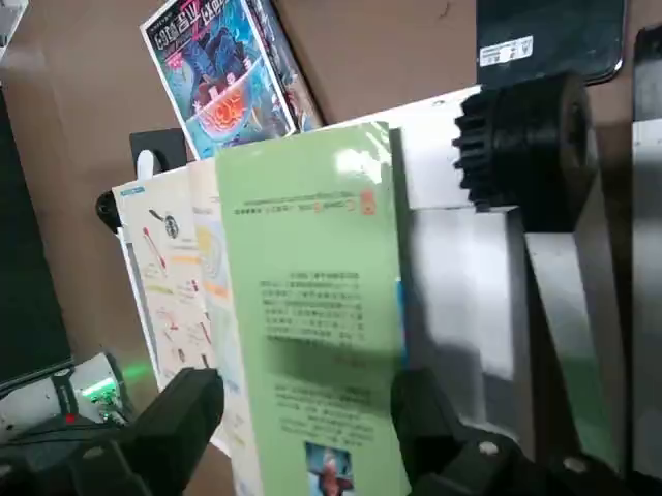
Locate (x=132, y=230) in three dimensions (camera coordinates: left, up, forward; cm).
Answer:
(20.0, 2.1, 39.5)

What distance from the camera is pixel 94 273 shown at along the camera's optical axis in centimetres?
109.5

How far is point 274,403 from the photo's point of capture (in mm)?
205

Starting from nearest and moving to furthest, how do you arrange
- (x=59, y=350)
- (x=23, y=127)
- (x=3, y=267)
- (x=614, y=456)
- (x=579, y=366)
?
1. (x=579, y=366)
2. (x=614, y=456)
3. (x=23, y=127)
4. (x=3, y=267)
5. (x=59, y=350)

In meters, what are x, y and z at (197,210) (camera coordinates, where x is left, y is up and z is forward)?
(0.080, 0.024, 0.234)

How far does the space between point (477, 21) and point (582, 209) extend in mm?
169

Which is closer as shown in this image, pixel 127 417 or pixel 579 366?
pixel 579 366

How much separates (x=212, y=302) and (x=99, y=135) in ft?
2.466

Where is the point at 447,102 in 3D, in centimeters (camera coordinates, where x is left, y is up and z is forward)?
(-4.0, 5.3, 14.1)

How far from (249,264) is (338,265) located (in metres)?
0.048

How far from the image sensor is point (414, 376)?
0.132 m

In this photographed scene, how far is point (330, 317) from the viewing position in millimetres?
179

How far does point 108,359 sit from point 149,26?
3.497ft

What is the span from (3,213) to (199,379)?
186.3 cm

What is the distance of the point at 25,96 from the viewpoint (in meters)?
1.235

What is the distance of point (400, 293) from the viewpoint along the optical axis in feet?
0.536

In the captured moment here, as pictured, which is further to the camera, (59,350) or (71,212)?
(59,350)

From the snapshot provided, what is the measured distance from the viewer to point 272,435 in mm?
210

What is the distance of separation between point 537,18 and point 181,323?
350 mm

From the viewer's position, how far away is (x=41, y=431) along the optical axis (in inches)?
41.94

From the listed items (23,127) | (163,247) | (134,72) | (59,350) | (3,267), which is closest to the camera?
(163,247)

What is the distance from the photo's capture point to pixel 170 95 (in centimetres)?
45.1

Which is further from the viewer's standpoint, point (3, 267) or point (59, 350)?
point (59, 350)
